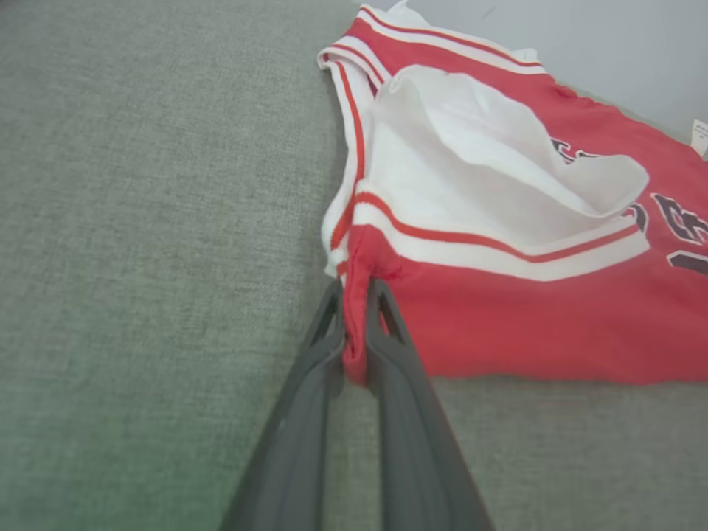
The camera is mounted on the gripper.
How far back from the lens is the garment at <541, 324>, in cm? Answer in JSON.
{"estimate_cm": 14}
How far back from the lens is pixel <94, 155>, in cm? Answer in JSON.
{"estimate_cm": 13}
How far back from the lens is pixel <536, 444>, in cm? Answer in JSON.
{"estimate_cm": 13}
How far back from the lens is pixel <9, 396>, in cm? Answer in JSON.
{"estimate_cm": 9}
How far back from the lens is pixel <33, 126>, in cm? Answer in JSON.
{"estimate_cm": 13}
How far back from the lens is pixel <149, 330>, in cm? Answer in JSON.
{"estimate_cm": 11}
